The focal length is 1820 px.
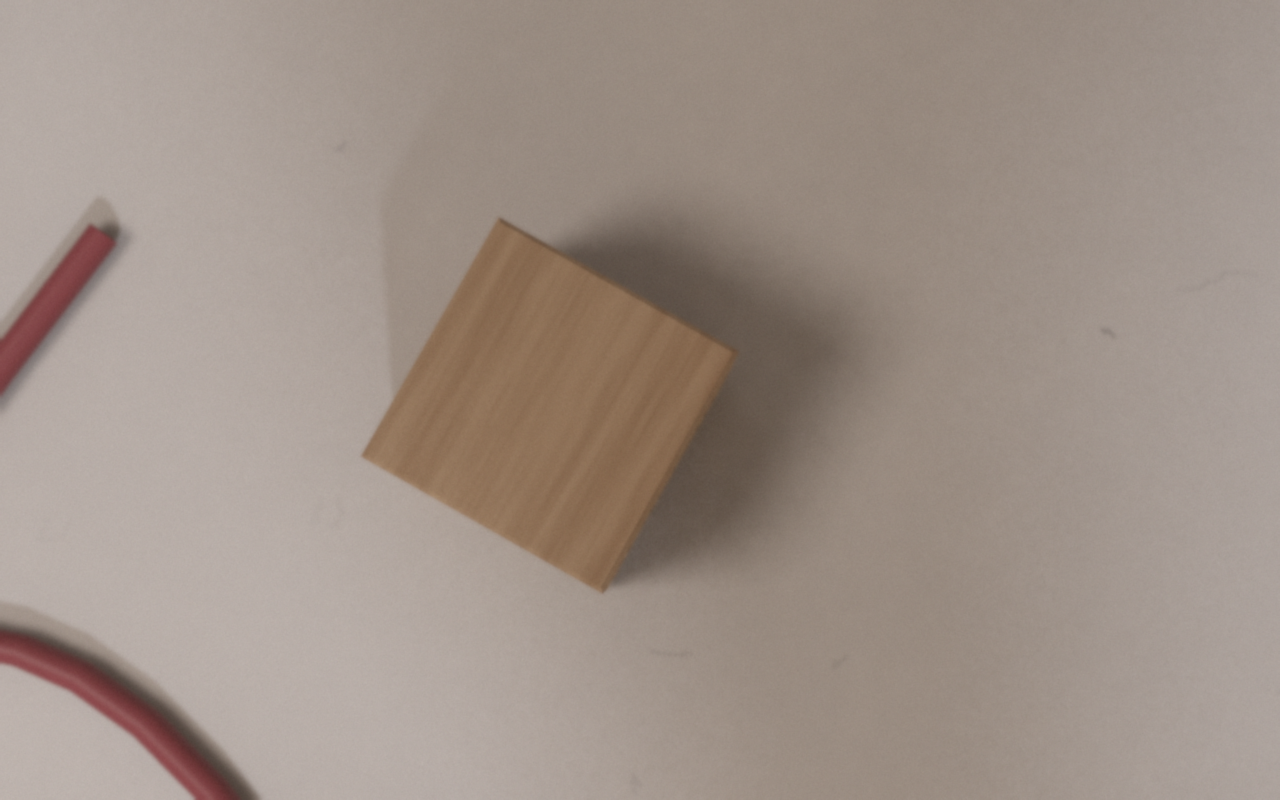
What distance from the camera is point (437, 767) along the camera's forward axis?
0.909ft

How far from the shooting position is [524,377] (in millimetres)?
244

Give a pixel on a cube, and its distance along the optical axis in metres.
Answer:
(551, 405), 0.244 metres

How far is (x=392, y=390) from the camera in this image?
282mm

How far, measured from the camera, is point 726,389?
0.282 meters

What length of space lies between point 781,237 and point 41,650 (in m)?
0.129

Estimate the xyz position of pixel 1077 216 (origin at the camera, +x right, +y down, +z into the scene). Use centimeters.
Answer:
(6.8, -2.9, 28.4)

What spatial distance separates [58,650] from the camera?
27.5 cm

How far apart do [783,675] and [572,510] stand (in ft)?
0.178

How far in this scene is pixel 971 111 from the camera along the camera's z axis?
28.5cm

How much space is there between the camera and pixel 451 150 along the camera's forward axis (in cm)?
28.5

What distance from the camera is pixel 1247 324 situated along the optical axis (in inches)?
11.12

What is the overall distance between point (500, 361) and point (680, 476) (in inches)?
1.86

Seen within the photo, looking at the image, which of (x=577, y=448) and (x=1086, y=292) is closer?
(x=577, y=448)

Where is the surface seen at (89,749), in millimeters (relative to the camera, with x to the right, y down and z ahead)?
(-84, 53, 277)
